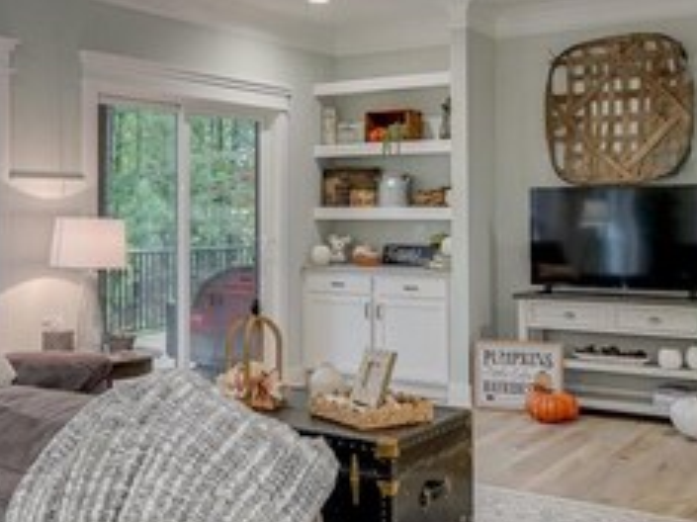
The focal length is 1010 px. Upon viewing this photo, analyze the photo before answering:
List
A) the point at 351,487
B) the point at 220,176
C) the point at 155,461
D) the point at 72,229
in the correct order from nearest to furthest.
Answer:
1. the point at 155,461
2. the point at 351,487
3. the point at 72,229
4. the point at 220,176

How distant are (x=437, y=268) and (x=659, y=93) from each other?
5.89 feet

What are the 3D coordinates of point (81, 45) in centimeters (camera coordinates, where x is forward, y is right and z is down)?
(541, -147, -119)

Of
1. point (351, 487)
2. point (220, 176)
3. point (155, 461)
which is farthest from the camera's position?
point (220, 176)

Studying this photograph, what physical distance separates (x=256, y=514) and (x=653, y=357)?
16.9ft

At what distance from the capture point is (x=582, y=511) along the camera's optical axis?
4316 millimetres

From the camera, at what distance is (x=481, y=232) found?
675cm

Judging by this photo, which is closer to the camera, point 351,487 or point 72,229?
point 351,487

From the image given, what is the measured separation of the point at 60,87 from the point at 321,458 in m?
4.24

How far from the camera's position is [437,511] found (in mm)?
3396

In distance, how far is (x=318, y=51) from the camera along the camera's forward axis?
7359mm

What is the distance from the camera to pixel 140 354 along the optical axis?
193 inches

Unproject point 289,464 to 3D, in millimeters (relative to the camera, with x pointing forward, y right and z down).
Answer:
(1483, -88, 290)

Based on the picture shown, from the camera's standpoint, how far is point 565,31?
6603 millimetres

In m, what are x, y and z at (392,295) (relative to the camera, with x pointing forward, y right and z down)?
(6.90, 0.29, 0.22)

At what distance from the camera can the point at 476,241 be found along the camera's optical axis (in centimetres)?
664

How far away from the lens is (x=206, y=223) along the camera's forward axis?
655 cm

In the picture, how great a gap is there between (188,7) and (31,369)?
105 inches

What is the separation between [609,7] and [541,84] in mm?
682

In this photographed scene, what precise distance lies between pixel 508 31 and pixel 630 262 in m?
1.78

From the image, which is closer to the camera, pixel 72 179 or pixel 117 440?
pixel 117 440

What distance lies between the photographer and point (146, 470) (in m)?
1.44
